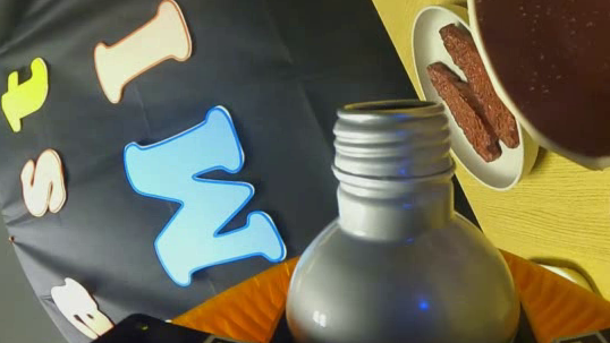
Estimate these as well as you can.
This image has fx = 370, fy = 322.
How far does the camera sit from the surface at 299,311? Roughly is fine. Don't use digits.
=> ten centimetres
what depth is the surface at 188,257 at
Roughly is fine. Don't use digits.
=> sixty-nine centimetres
quick check: the surface at 329,51 or the surface at 118,99 closer to cam?
=> the surface at 329,51
Estimate the camera's range to the surface at 609,91. Roughly is fine. Don't use digits.
=> nine centimetres
depth from camera for the surface at 543,22
Roughly is fine. Don't use digits.
=> nine centimetres
Estimate the distance between the camera and the surface at 493,53. Roughly is fine. Don't use digits.
=> ten centimetres
How distant is the surface at 609,91 from the surface at 543,22? Roughly is fine. Don't use digits.
=> four centimetres
